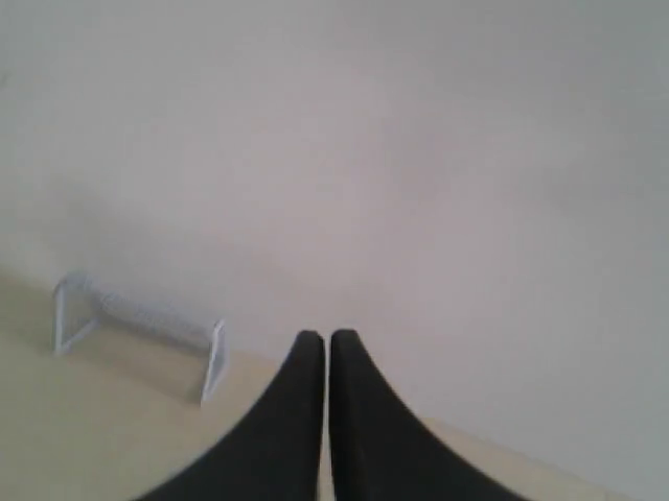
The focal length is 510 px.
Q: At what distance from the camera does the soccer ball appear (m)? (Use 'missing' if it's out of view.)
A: missing
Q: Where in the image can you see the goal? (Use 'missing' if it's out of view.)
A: (141,334)
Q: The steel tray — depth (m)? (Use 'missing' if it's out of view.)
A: missing
